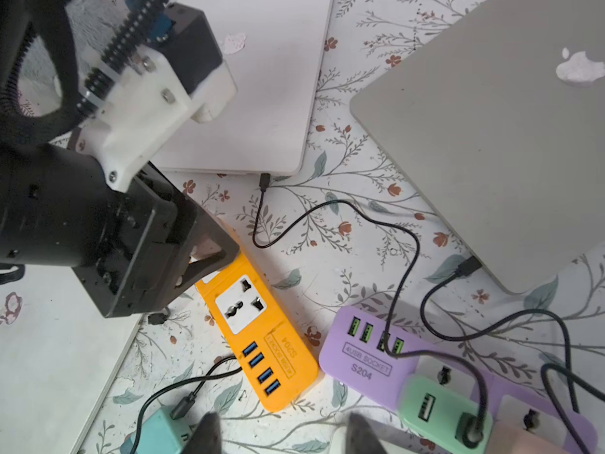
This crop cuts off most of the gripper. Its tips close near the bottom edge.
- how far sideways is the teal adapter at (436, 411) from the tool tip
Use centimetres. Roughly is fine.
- About 8 centimetres right, I think.
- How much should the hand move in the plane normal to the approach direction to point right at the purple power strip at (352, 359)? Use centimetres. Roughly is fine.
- Shift 5 centimetres right and 8 centimetres down.
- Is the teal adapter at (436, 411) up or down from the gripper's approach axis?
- Shift down.
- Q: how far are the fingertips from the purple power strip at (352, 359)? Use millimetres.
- 142 millimetres in a straight line.
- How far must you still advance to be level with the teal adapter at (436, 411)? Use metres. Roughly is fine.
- 0.05 metres forward.
